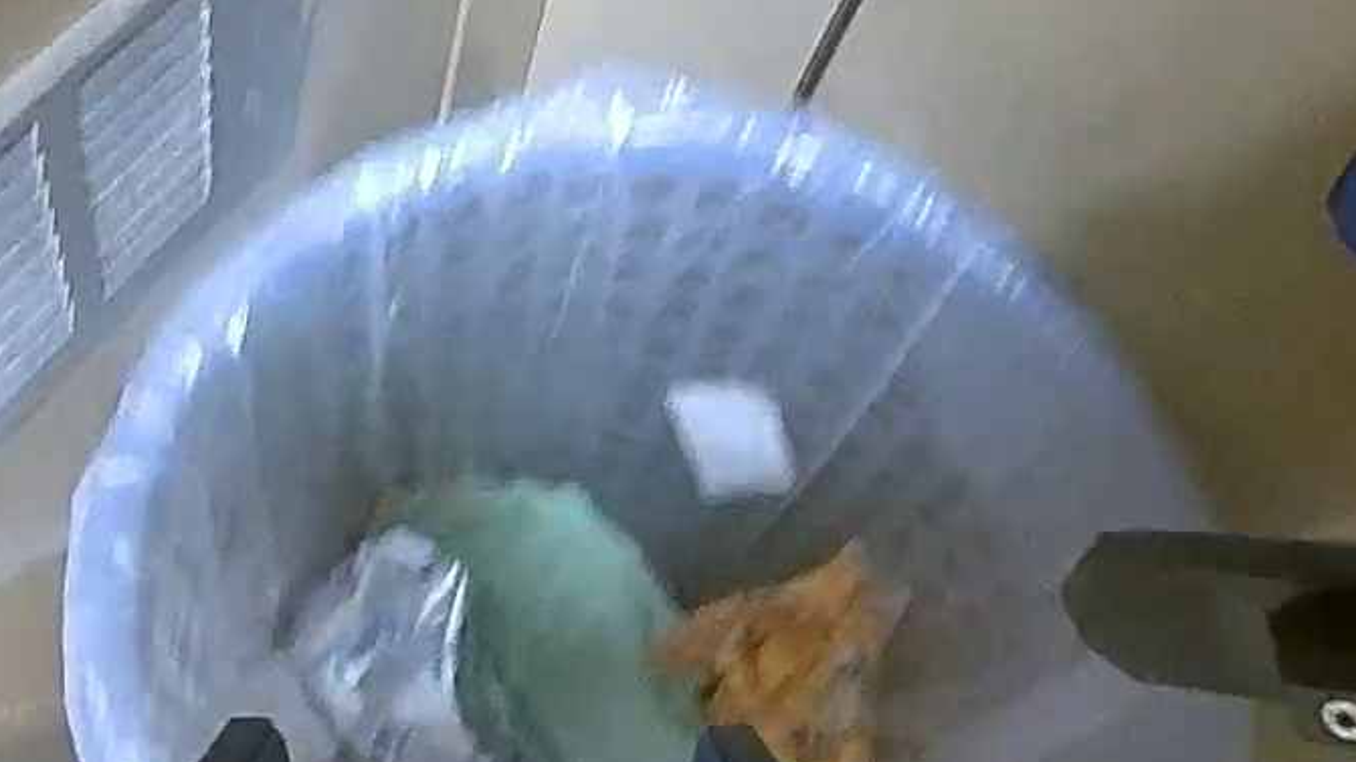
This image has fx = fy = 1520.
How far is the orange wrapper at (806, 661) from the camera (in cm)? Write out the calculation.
Physical span ≈ 5.9 cm
Edges: (746, 588), (877, 747)
Apparent span = √((877 − 746)² + (747 − 588)²) = 206 px
Depth = focal length × physical span ÷ apparent span = 1520 × 5.9 ÷ 206 = 43.5 cm
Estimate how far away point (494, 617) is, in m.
0.414
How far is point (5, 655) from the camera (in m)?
0.330
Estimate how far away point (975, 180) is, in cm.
33.5
